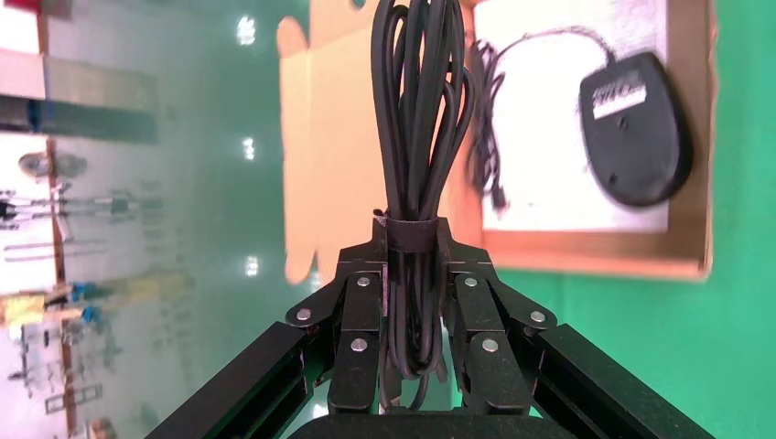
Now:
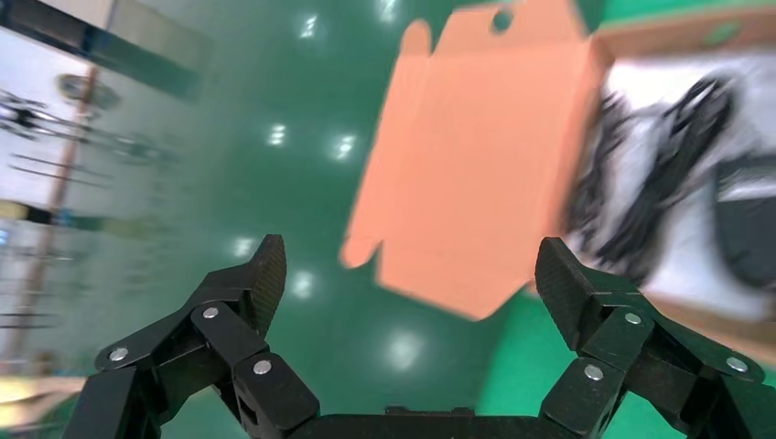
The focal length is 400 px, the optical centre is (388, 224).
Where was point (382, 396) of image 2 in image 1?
hidden
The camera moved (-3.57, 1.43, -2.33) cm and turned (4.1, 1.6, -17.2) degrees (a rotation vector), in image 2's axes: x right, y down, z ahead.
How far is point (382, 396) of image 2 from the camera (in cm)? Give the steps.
Same point in image 1: hidden, so can't triangulate
Estimated depth ≈ 43.0 cm
